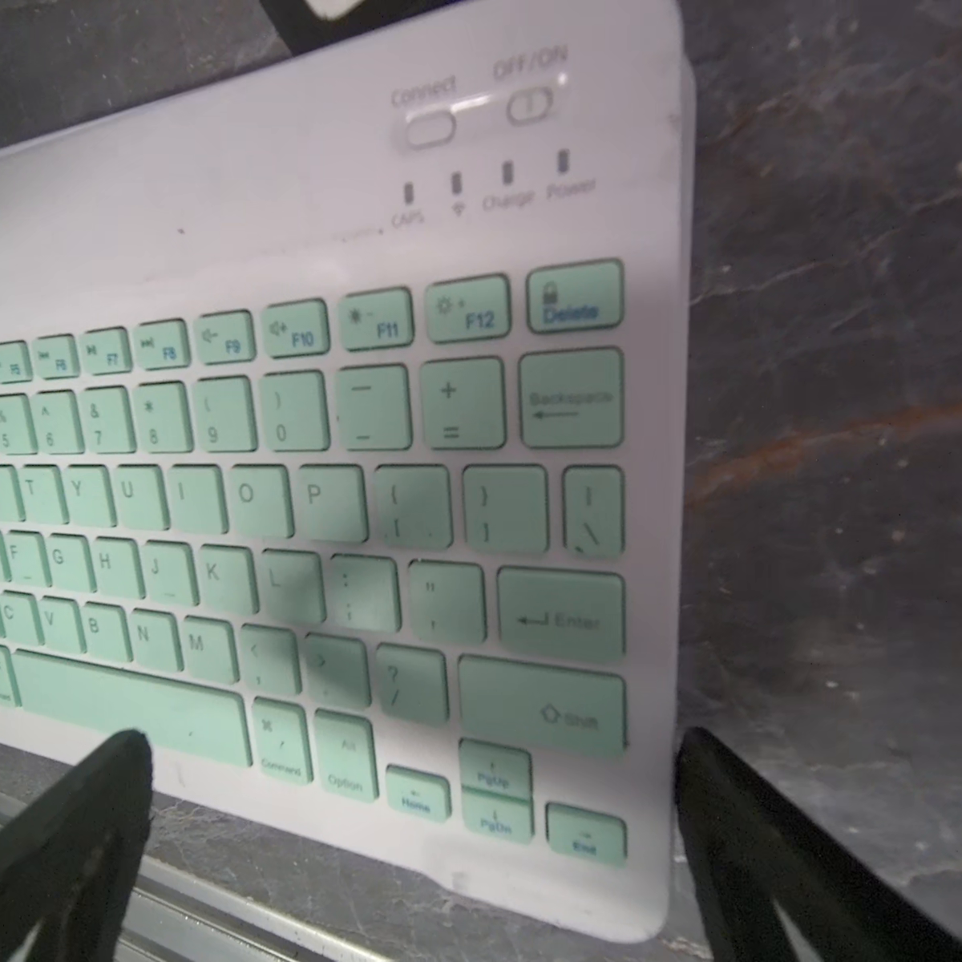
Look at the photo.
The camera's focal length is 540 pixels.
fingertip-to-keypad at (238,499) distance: 64 mm
